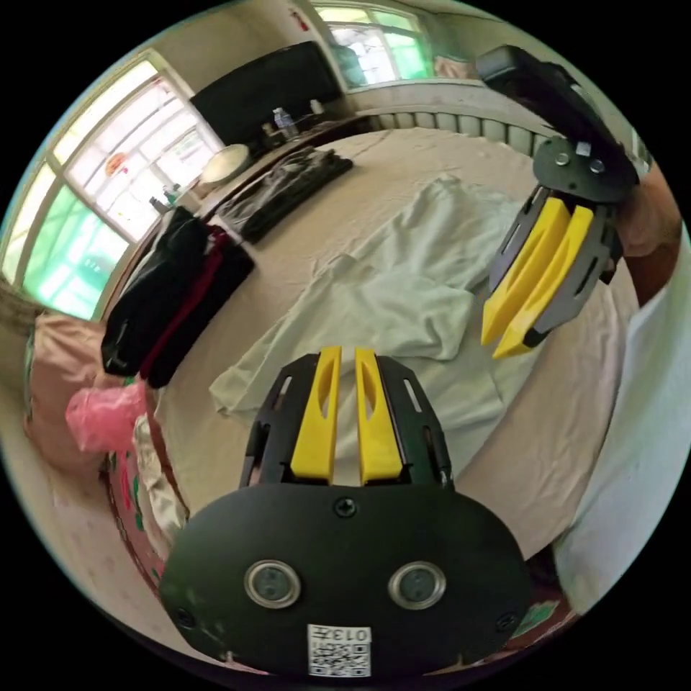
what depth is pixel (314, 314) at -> 0.280 m
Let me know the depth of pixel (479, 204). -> 0.256 m
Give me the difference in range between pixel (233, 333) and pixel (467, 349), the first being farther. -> 0.133 m
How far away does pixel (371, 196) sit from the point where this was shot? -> 0.353 m
